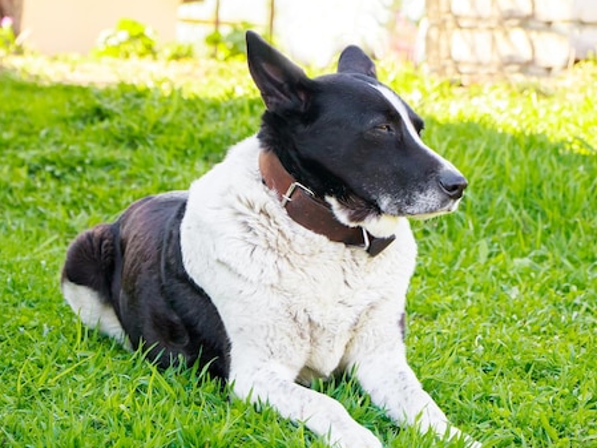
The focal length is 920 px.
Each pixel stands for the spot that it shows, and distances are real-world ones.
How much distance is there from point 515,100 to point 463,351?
156 inches

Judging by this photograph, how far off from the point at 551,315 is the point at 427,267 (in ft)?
2.64

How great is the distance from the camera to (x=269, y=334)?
282 centimetres

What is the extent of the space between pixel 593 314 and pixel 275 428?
201cm

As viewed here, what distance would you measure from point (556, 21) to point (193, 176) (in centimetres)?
372

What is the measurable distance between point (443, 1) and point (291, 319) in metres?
6.45

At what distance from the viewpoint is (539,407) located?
2.86m

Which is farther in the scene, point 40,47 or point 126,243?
point 40,47

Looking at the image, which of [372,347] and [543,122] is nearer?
[372,347]

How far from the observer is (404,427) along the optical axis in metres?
2.61

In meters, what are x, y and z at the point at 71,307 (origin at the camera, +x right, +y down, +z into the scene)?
(-0.93, 0.34, 3.77)

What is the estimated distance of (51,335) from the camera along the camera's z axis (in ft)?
11.2

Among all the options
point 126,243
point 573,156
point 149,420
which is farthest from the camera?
point 573,156

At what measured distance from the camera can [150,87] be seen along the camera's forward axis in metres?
7.28

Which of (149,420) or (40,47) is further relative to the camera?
(40,47)

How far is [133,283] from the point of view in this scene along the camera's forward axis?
3294 millimetres

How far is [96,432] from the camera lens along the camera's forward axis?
249 cm

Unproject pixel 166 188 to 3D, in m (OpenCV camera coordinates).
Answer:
(-0.81, -0.22, 5.65)

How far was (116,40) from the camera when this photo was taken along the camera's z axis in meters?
10.7

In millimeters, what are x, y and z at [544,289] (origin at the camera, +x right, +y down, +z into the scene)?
(1165, 309, 4332)

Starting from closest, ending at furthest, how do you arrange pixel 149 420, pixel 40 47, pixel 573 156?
1. pixel 149 420
2. pixel 573 156
3. pixel 40 47

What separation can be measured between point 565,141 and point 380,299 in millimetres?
3271

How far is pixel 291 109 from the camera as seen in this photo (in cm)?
288
